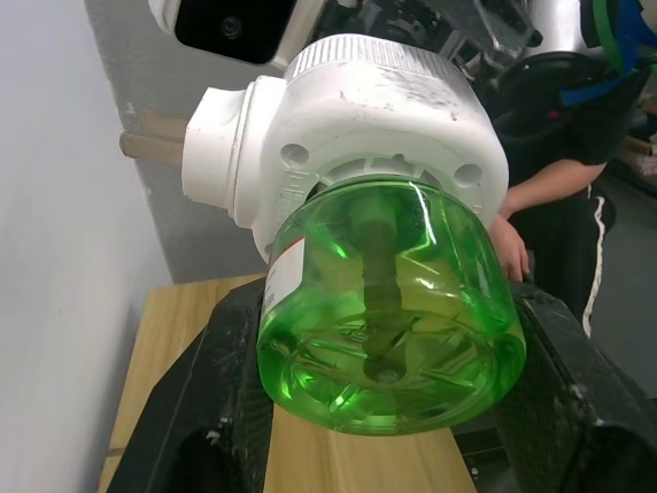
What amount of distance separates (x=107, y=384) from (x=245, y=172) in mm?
363

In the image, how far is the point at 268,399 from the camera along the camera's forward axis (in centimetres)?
7.4

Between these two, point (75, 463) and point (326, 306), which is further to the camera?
point (75, 463)

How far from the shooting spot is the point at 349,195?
0.247 ft

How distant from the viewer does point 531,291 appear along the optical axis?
78 mm

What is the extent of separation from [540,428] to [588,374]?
0.011m

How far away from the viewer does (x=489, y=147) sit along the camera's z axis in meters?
0.091

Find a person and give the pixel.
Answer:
(553,217)

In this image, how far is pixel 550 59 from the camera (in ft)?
0.831

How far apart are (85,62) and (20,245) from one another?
247 mm

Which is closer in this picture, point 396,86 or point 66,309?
point 396,86

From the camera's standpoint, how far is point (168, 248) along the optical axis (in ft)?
2.211

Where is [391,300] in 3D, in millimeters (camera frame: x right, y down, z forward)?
(8, 7, 61)

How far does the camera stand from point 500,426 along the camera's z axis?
0.078 metres

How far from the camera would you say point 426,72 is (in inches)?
3.97

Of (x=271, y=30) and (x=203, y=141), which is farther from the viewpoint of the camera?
(x=271, y=30)

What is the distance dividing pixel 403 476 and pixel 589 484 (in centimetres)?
30.5

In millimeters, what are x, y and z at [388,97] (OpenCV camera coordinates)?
(12, -29, 89)
